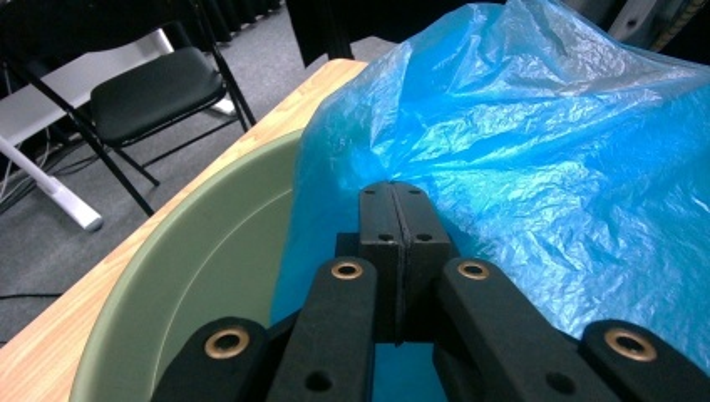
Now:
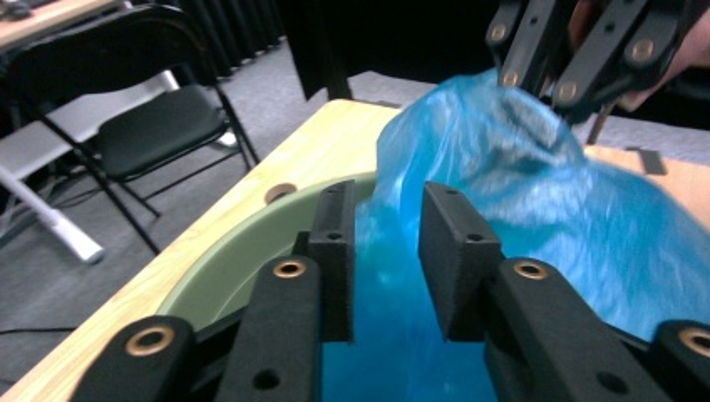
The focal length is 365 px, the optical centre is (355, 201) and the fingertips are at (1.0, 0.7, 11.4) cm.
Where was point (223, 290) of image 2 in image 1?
[205, 241]
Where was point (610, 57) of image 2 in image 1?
out of view
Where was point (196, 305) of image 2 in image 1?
[173, 259]
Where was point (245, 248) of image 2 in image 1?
[222, 202]
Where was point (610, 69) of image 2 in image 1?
out of view
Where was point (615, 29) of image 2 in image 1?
out of view
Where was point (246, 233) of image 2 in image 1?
[221, 186]
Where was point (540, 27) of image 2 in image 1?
out of view
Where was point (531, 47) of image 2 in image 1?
out of view
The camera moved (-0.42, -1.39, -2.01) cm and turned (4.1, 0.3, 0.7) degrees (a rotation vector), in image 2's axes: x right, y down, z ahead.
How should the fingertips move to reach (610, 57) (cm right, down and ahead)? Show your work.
Match in image 1: out of view, so can't triangulate
Depth ~ 12.7 cm
Right of the camera ~ 9.0 cm
Down from the camera ~ -5.1 cm
From the fingertips = (right, down, depth) - fingertips = (9.0, -5.1, 12.7) - (1.0, 0.7, 11.4) = (8.0, -5.8, 1.3) cm
Between the fingers? no
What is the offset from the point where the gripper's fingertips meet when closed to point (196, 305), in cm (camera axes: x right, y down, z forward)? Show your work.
Match in image 1: (173, 259)
Lens distortion: small
Corrected for the turn = (173, 259) rotated by (-4.1, -0.3, -0.7) degrees = (169, 289)
Parallax in x = 169 - 196 = -27 px
Pixels from centre = 169 - 355 = -186 px
Depth = (focal length * move right - pixels from centre * move ahead) / parallax = (365 * (-0.42) - (-186) * (-2.01)) / (-27) = (-153.3 - 373.86) / (-27) = -527.16 / (-27) = 19.5 cm
Right of the camera = (x - centre x) * depth / focal length = (196 - 355) * 19.5 / 365 = -8.5 cm
Down from the camera = (y - centre y) * depth / focal length = (305 - 201) * 19.5 / 365 = 5.6 cm
From the fingertips = (right, down, depth) - fingertips = (-8.5, 5.6, 19.5) - (1.0, 0.7, 11.4) = (-9.5, 4.9, 8.1) cm
Between the fingers? no
